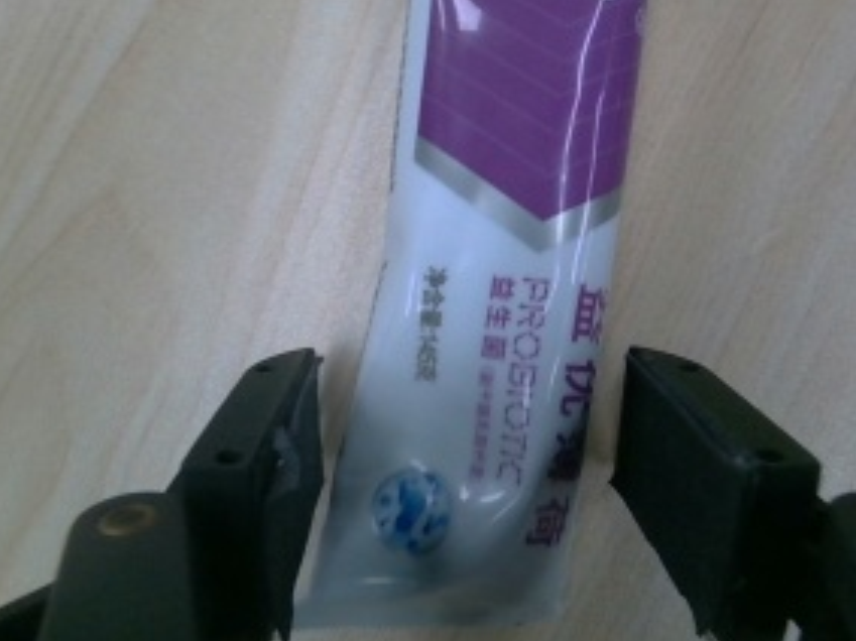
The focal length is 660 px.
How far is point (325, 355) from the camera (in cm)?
11.9
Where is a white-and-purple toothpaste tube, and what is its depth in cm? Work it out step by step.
Pixel: (458, 464)
Opposite edges: (380, 294), (601, 331)
Apparent size = √((601 − 380)² + (331 − 294)²) = 224 px
Real size ≈ 3.3 cm
Distance from the camera = focal length × real size / apparent size = 660 × 3.3 / 224 = 9.7 cm
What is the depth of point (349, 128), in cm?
11.7
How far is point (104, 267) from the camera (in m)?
0.121
